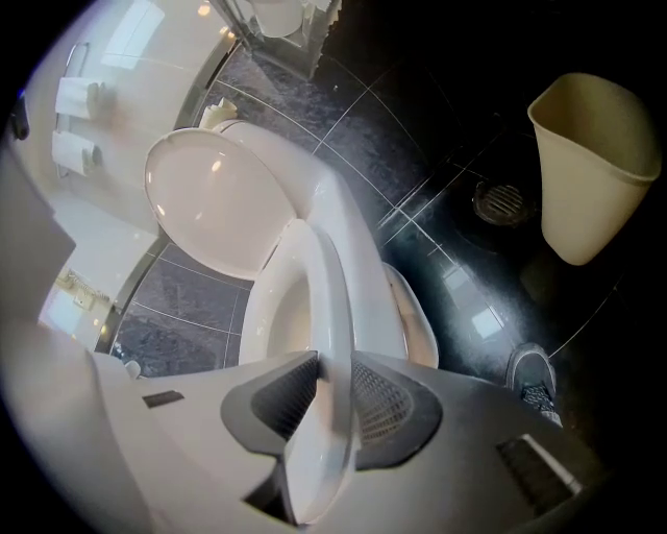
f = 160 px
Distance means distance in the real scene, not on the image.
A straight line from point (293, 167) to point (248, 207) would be 131 mm long.
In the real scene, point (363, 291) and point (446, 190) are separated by 610 mm, point to point.
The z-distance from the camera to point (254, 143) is 237 mm.
